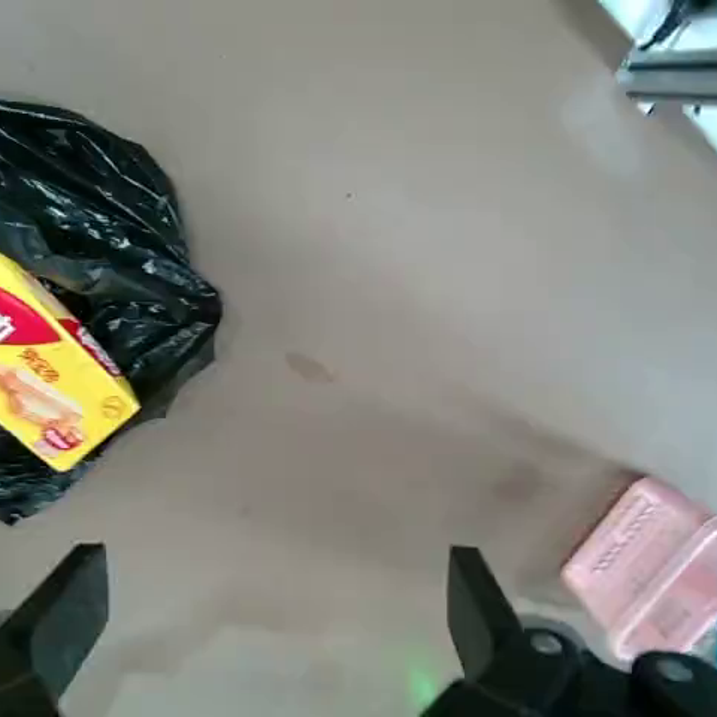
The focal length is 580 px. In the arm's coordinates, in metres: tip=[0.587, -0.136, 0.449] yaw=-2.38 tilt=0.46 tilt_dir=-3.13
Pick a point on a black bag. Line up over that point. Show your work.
Black bag: pixel (29, 179)
Spot straight below the gripper: (148, 239)
Gap right in the picture ≈ -0.087 m
Gap up in the picture ≈ 0.057 m
Picture right, in the arm's axes = (cos(yaw), sin(yaw)) = (cos(-2.38), sin(-2.38)) = (-0.724, -0.690)
Picture up, in the arm's axes = (-sin(yaw), cos(yaw)) = (0.690, -0.724)
Move = gap right * picture right + gap up * picture up = -0.087 * (-0.724, -0.690) + 0.057 * (0.690, -0.724) = (0.102, 0.019) m
Target = tip + move = (0.587, -0.136) + (0.102, 0.019) = (0.689, -0.117) m
Length of the move = sqrt(0.102^2 + 0.019^2) = 0.104 m
Lined up before moving (within 0.02 m)? 0.104 >= 0.02, so no
